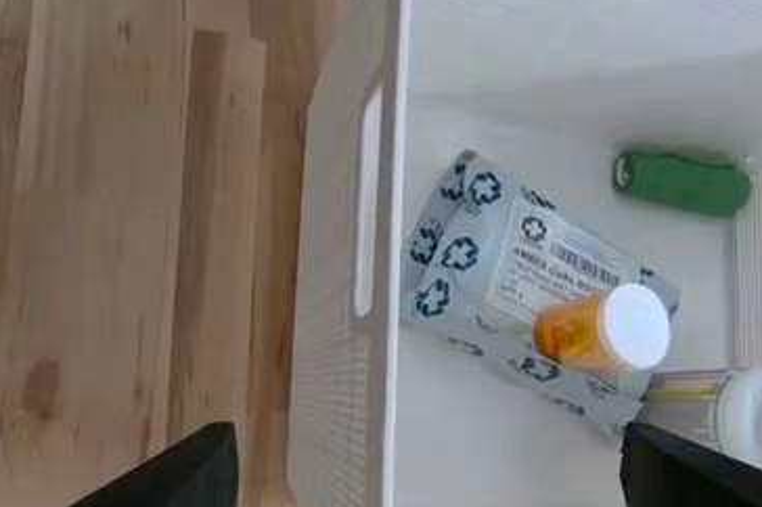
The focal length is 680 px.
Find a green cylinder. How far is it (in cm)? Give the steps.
Location: (681, 177)
Edges: (677, 207), (685, 153)
Apparent size = √((685 − 677)² + (207 − 153)²) = 55 px
True size ≈ 3.9 cm
Depth = focal length × true size ÷ apparent size = 680 × 3.9 ÷ 55 = 48.2 cm
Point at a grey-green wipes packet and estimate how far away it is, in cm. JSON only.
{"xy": [501, 269], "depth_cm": 40.6}
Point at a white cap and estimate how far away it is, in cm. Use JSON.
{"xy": [639, 327], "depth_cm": 35.2}
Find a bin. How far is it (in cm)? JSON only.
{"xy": [346, 373], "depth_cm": 25.2}
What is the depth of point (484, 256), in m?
0.404
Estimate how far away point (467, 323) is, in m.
0.394
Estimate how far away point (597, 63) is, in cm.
39.5
